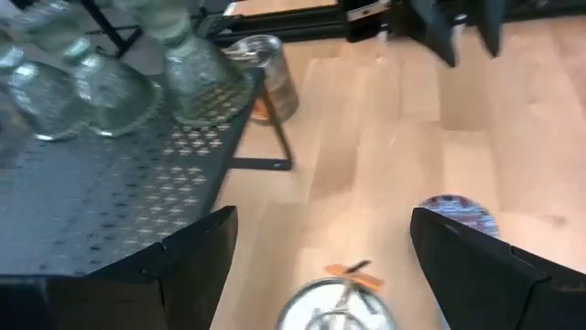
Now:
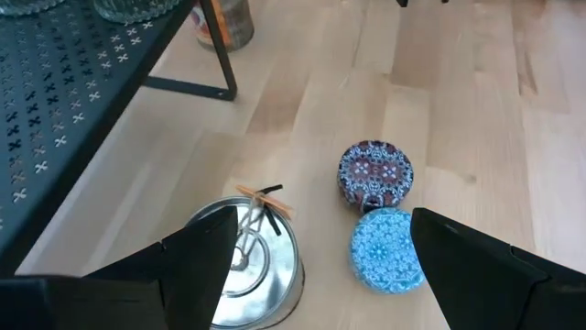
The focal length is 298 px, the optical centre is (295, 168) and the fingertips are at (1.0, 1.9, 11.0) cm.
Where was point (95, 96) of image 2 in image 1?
[190, 200]
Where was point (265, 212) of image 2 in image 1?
[358, 292]
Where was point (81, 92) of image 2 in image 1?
[176, 197]
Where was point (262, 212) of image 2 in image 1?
[354, 292]
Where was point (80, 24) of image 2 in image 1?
[167, 135]
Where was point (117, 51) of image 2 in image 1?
[202, 155]
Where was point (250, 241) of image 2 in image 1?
[344, 320]
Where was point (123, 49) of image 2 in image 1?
[207, 153]
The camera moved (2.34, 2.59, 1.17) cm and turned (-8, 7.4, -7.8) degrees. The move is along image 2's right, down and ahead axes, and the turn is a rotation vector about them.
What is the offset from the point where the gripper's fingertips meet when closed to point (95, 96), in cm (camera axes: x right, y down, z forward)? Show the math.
Same point in image 1: (190, 200)
Lens distortion: small
Without the rotation = (190, 200) rotated by (8, -7.4, 7.8) degrees = (144, 141)
Shift in x = 144 − 95 = 49 px
Pixels from centre = 144 − 295 = -151 px
Depth = (focal length × move right − pixels from centre × move ahead) / shift = (298 × 2.34 − (-151) × 1.17) / 49 = (697.32 − (-176.67)) / 49 = 873.99 / 49 = 17.8 cm
Right of the camera ≈ -12.1 cm
Down from the camera ≈ -4.3 cm
From the fingertips = (right, down, depth) − fingertips = (-12.1, -4.3, 17.8) − (1.0, 1.9, 11.0) = (-13.1, -6.2, 6.8) cm
Between the fingers? no
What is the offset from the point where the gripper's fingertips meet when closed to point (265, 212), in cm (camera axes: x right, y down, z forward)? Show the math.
Same point in image 1: (358, 292)
Lens distortion: small
Without the rotation = (358, 292) rotated by (8, -7.4, 7.8) degrees = (303, 249)
Shift in x = 303 − 265 = 38 px
Pixels from centre = 303 − 295 = 8 px
Depth = (focal length × move right − pixels from centre × move ahead) / shift = (298 × 2.34 − 8 × 1.17) / 38 = (697.32 − 9.36) / 38 = 687.96 / 38 = 18.1 cm
Right of the camera = (x − centre x) × depth / focal length = (265 − 295) × 18.1 / 298 = -1.8 cm
Down from the camera = (y − centre y) × depth / focal length = (212 − 168) × 18.1 / 298 = 2.7 cm
From the fingertips = (right, down, depth) − fingertips = (-1.8, 2.7, 18.1) − (1.0, 1.9, 11.0) = (-2.8, 0.8, 7.1) cm
Between the fingers? no
